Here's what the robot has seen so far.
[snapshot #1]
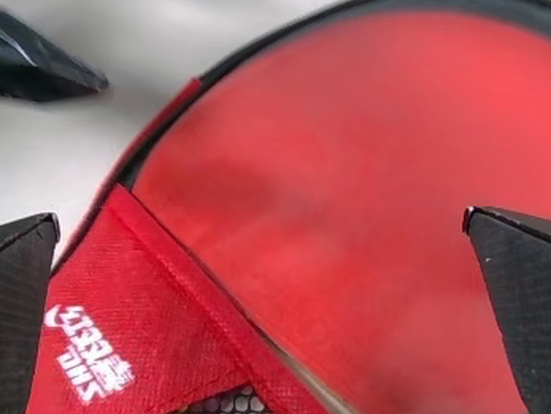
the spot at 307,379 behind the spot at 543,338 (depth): 0.083 meters.
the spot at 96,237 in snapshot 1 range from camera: 0.198 meters.
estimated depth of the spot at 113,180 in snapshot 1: 0.213 meters.
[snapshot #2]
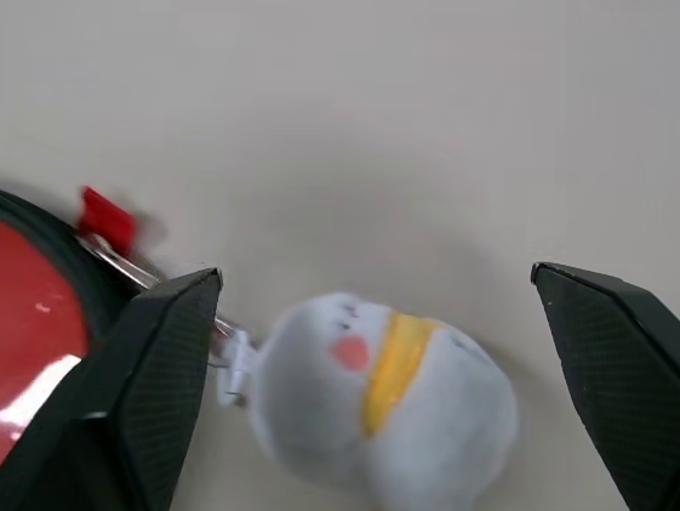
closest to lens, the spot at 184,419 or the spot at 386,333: The spot at 184,419.
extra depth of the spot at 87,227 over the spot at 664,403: 0.092 meters.
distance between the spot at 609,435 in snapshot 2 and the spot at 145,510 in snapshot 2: 0.072 meters.
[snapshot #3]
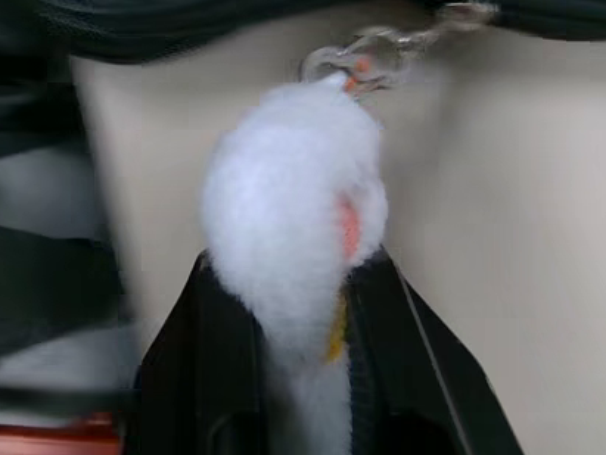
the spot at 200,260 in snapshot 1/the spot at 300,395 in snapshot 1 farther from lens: The spot at 200,260 in snapshot 1.
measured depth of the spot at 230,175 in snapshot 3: 0.070 meters.
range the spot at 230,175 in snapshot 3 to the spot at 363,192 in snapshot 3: 0.018 meters.
